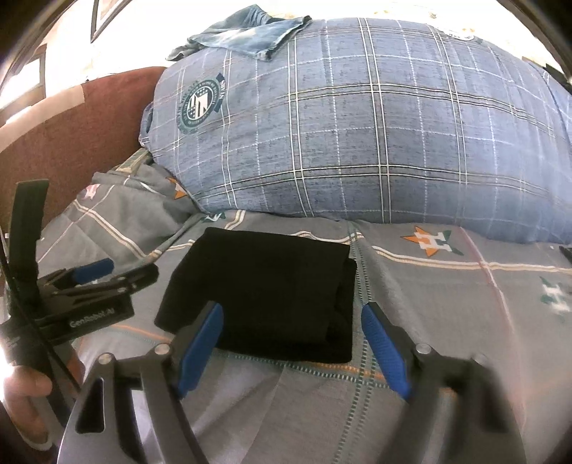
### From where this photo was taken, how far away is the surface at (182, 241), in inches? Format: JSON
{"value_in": 16.7}

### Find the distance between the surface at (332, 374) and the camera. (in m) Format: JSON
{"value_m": 0.174}

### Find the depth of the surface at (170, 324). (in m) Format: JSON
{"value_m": 0.200}

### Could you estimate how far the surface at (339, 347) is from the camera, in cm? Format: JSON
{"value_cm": 17.1}

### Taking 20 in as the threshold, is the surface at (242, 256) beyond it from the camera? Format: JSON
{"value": false}

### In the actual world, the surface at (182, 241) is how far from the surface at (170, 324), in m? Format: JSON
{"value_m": 0.263}

